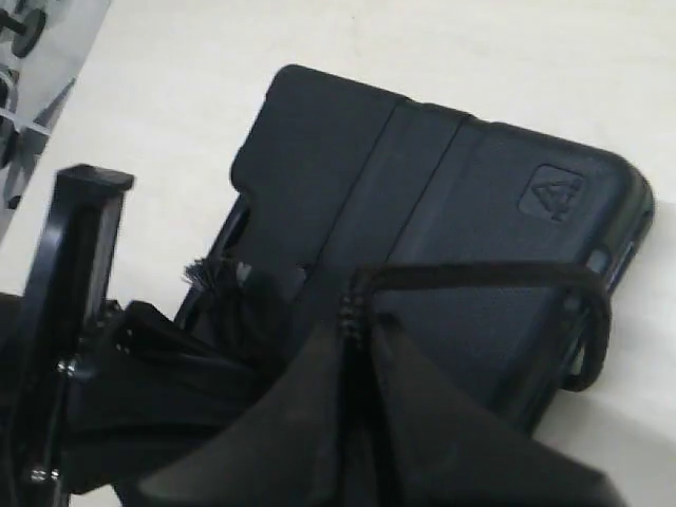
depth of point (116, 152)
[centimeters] It's about 51.5 cm away.
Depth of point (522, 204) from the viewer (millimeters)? Depth: 200 mm.
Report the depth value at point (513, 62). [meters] 0.291 m from the camera.
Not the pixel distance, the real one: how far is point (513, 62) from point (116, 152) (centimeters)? The distance is about 38.7 cm.
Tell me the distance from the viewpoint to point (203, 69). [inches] The camera is 18.6 in from point (203, 69).
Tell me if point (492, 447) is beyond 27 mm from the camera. yes
